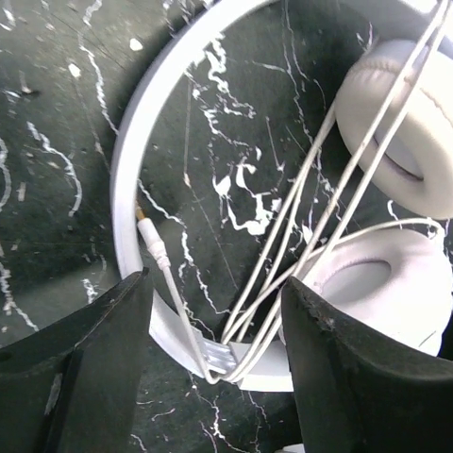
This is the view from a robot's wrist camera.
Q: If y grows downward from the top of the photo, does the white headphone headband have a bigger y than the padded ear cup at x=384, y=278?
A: No
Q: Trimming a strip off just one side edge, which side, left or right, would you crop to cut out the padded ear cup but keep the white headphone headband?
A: Right
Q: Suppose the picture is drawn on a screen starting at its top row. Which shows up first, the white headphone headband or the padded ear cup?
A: The white headphone headband
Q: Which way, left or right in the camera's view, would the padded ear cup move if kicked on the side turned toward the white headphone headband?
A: Right
